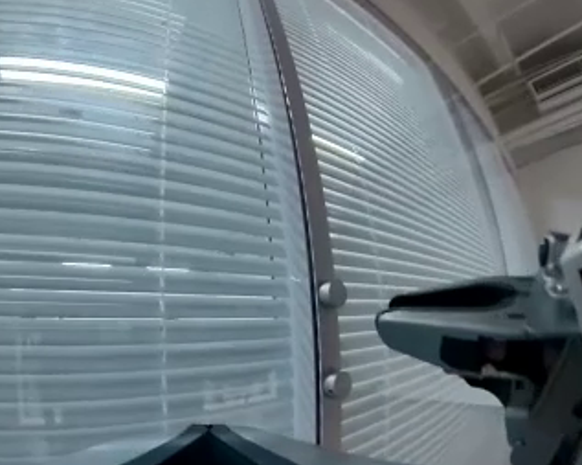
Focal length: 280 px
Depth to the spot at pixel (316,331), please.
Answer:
0.272 m
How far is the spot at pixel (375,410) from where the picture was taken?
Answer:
0.305 m
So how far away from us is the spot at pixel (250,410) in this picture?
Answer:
0.199 m
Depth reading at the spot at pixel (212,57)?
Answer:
0.304 m
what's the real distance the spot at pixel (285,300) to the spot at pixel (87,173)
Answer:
0.202 m
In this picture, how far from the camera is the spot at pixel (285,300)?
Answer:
0.257 m
